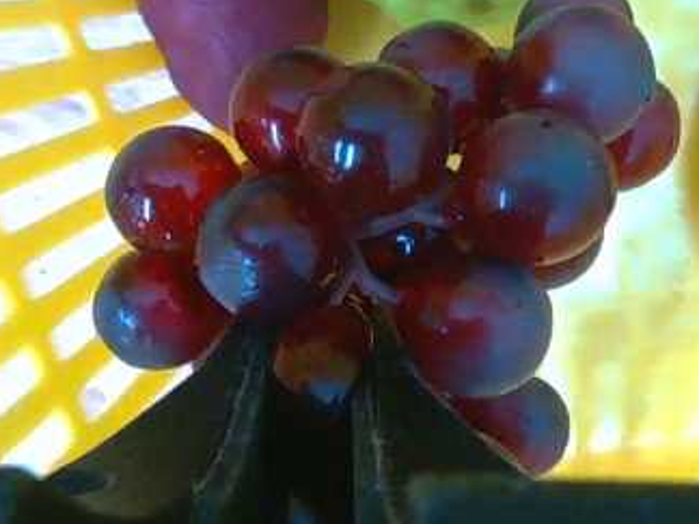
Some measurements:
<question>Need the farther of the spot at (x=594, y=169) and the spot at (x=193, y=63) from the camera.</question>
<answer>the spot at (x=193, y=63)</answer>
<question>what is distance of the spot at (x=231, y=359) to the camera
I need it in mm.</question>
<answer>116 millimetres</answer>
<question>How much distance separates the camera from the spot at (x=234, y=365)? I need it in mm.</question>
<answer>113 millimetres</answer>
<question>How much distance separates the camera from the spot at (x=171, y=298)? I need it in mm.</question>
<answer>134 millimetres</answer>
